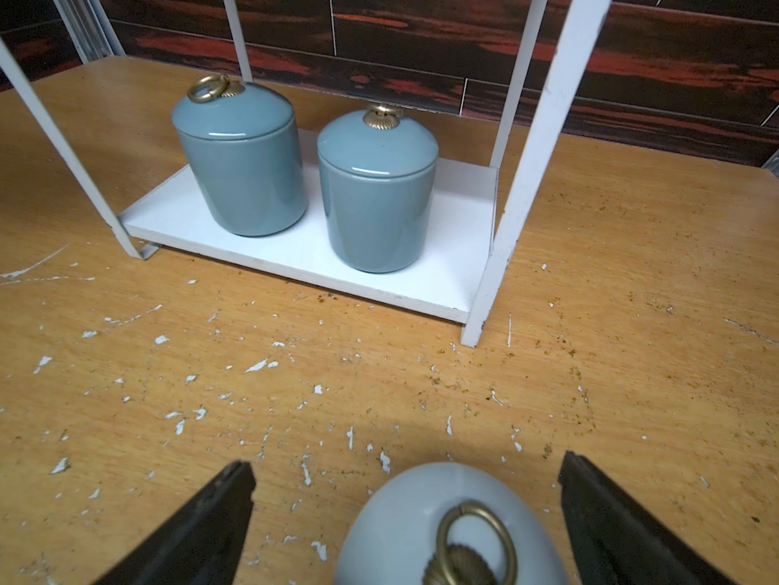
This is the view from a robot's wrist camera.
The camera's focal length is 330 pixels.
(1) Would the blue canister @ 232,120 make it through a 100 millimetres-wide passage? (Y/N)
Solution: Y.
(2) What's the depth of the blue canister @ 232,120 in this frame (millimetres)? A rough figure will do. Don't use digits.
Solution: Two hundred four millimetres.
